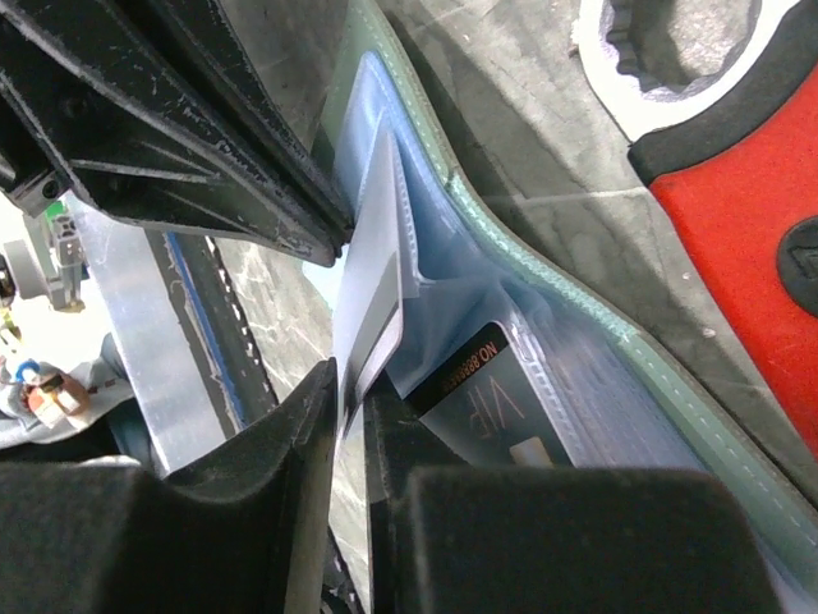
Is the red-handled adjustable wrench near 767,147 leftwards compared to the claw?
no

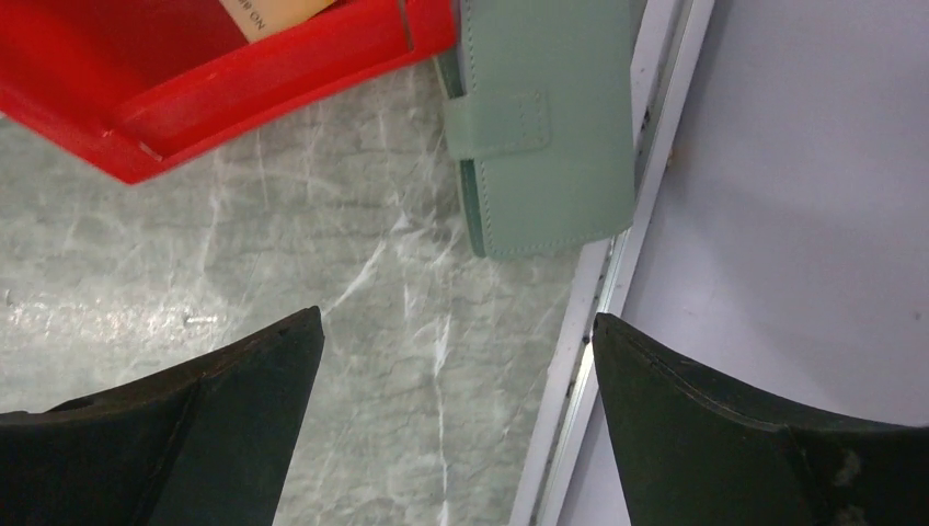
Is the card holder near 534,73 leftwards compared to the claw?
no

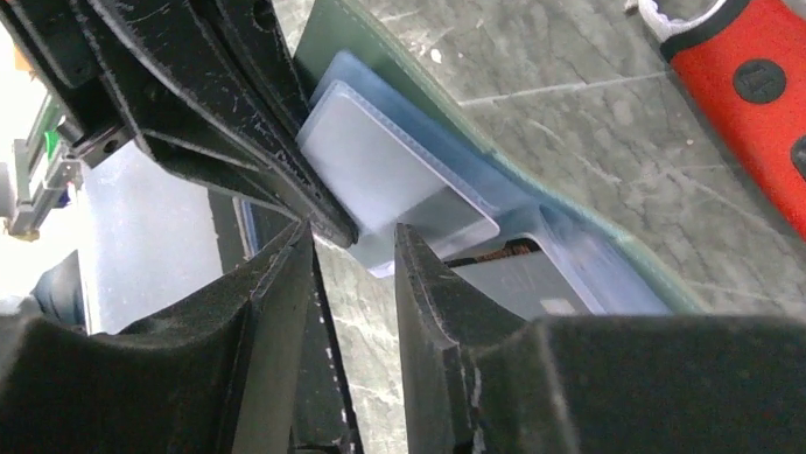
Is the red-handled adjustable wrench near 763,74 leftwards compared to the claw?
no

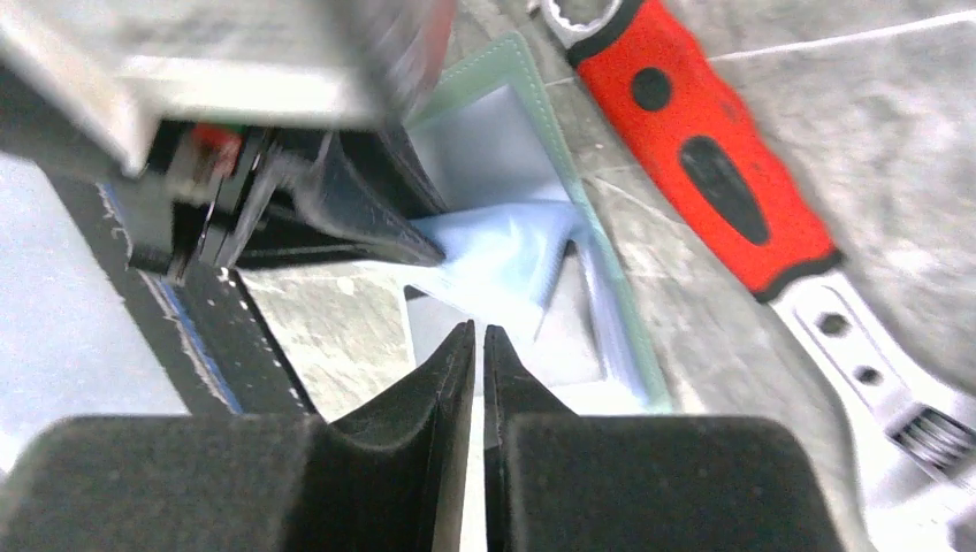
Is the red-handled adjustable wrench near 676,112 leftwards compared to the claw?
no

